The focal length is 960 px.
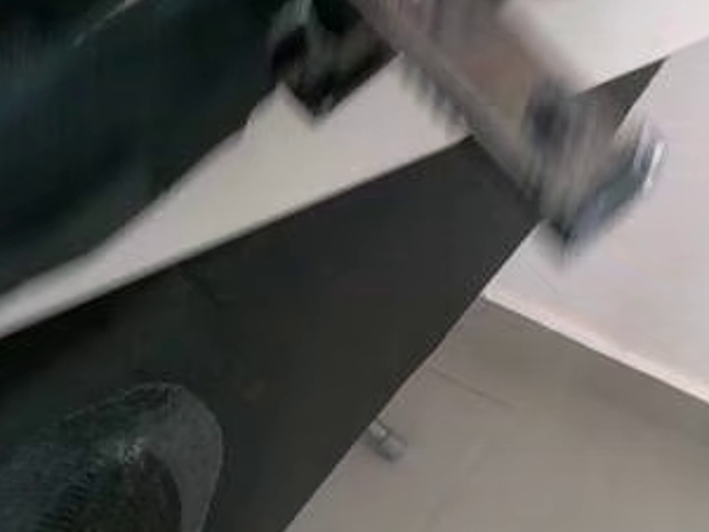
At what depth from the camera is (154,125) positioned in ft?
0.358

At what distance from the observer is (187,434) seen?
0.092m

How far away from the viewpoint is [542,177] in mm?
95

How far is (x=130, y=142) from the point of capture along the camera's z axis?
10.8cm

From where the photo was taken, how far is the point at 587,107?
0.316 ft

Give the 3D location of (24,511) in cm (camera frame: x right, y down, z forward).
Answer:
(-2.5, 1.9, 7.4)

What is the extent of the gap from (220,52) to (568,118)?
39 mm

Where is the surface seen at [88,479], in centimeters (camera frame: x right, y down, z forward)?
(-2.1, 1.7, 7.8)

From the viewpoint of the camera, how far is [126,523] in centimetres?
7.8

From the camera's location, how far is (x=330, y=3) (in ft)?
0.349

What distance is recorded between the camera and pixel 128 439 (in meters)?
0.084

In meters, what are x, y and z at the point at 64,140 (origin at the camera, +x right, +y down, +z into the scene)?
(-0.030, -0.013, 0.106)

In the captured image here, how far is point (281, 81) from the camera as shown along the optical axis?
0.116 m
